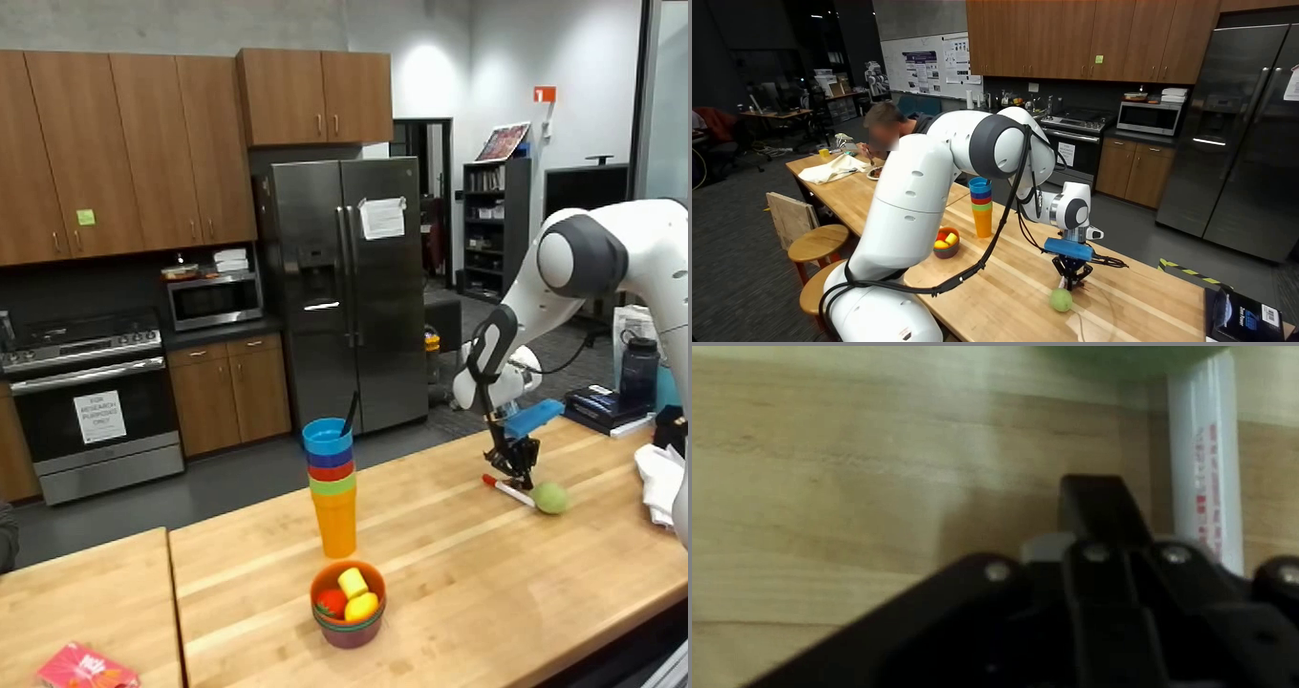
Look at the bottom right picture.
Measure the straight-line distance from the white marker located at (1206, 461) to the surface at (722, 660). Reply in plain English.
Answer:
As the crow flies, the white marker located at (1206, 461) to the surface at (722, 660) is 14.3 centimeters.
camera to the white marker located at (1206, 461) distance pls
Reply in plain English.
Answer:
The white marker located at (1206, 461) sits 16.1 centimeters from the camera.
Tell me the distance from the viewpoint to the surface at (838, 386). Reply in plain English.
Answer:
The camera is separated from the surface at (838, 386) by 18.4 centimeters.
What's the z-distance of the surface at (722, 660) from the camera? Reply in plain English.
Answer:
The camera's distance to the surface at (722, 660) comes out to 19.9 centimeters.
